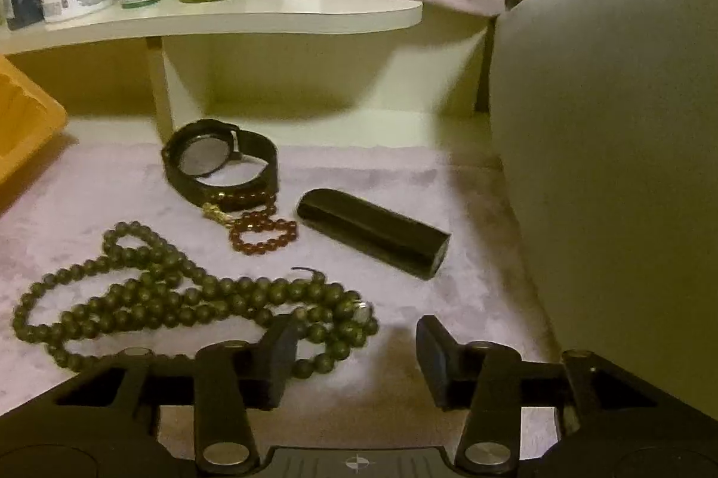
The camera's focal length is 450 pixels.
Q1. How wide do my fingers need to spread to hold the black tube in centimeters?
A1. 2.5

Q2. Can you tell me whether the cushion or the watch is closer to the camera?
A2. cushion

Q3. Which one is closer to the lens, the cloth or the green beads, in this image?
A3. green beads

